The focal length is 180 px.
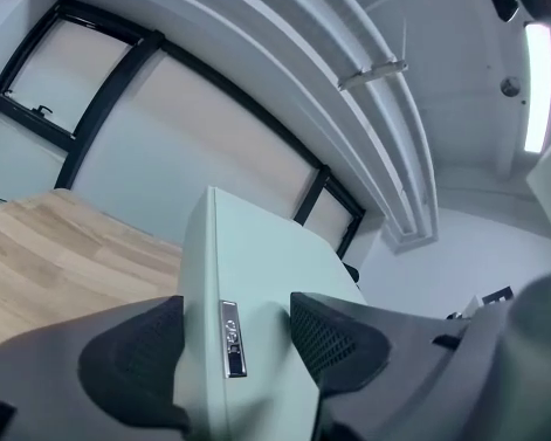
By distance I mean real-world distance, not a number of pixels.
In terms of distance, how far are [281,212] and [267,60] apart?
107.3 centimetres

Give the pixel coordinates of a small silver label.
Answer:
(229,339)

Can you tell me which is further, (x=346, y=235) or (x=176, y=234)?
(x=346, y=235)

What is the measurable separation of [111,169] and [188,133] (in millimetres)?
519

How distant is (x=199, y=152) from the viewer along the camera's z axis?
99.3 centimetres

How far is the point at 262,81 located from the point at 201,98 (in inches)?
15.70

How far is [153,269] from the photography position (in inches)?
17.22

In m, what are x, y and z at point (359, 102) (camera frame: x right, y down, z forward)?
(0.535, -0.691, 0.928)

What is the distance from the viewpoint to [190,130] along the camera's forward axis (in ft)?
3.032

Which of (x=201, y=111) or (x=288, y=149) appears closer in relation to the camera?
(x=201, y=111)

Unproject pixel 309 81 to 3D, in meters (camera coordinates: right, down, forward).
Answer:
(0.248, -0.855, 0.940)

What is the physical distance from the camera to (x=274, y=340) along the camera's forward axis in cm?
8.9

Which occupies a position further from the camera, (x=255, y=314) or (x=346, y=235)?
(x=346, y=235)

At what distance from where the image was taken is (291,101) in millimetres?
948

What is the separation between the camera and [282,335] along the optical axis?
0.096 meters

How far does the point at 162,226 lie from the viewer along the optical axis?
38.12 inches

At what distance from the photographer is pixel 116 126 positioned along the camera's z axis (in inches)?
26.43

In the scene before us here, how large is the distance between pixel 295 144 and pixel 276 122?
0.762ft
